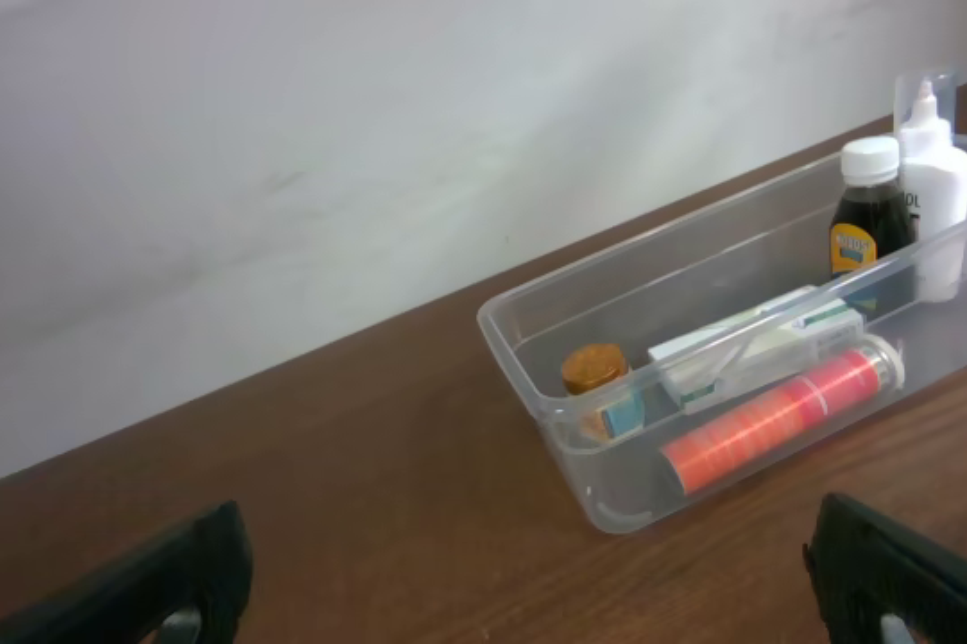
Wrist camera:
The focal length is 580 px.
Q: how far is the white bottle away from the gripper tips
(in millimetres) Tell me briefly.
A: approx 368 mm
Q: How close are the fingertips to the container at (726, 258), distance-wise, in millimetres? Tell me briefly.
A: Looks like 334 mm.
